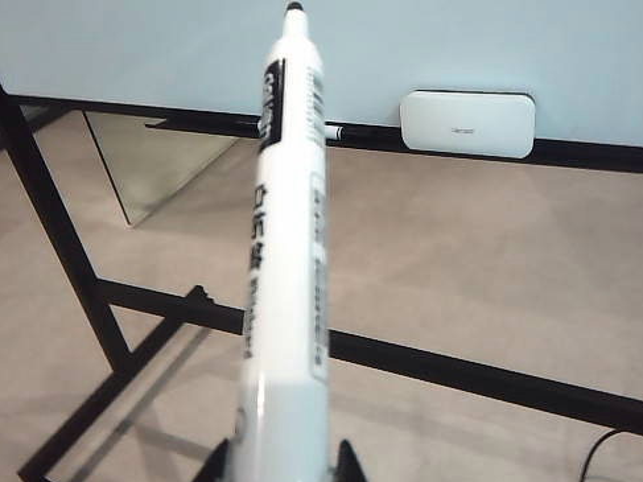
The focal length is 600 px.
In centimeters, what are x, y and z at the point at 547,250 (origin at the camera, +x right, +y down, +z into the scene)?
(57.4, 2.4, 151.2)

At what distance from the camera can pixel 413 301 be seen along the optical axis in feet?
4.709

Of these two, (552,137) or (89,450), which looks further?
(89,450)

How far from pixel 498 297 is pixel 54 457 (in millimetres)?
974

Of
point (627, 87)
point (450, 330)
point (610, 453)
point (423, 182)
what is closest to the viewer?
point (627, 87)

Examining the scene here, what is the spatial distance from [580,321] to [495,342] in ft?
0.634

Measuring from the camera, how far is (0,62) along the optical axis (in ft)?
2.845

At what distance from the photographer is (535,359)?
123.4cm

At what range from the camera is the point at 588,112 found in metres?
0.539

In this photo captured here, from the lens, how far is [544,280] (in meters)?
1.422

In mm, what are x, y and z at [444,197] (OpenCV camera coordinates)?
(368, -131, 1783)

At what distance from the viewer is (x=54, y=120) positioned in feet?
9.332

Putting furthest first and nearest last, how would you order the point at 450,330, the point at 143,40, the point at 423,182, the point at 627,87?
the point at 423,182 → the point at 450,330 → the point at 143,40 → the point at 627,87

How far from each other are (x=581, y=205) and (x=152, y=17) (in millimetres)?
1326

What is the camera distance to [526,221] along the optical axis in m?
1.626

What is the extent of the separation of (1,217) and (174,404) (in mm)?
1221

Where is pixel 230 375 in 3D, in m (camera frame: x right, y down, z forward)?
(-0.199, 0.295, 1.338)

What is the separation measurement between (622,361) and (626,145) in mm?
802

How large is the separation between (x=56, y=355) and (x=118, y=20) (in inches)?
39.62

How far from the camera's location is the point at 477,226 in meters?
1.639

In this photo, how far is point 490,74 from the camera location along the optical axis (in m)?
0.558

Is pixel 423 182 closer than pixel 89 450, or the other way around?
pixel 89 450

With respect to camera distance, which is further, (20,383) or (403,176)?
(403,176)
